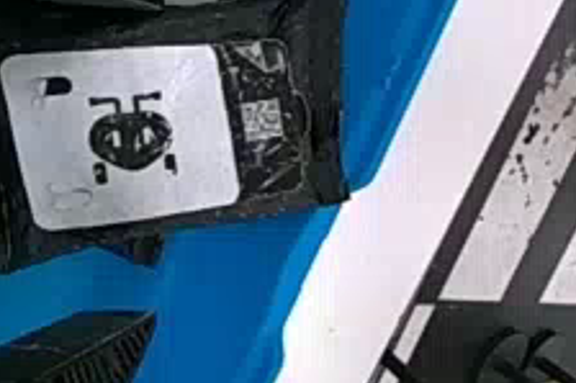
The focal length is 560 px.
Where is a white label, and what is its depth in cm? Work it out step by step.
Position in the image: (117, 111)
Edge pixels: (16, 148), (226, 113)
Apparent size = sqrt((226 - 16)**2 + (148 - 113)**2) = 213 px
Real size ~ 6.4 cm
Distance = focal length * real size / apparent size = 560 * 6.4 / 213 = 16.8 cm
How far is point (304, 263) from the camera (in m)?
0.245
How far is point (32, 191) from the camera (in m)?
0.169
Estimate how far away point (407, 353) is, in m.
1.926
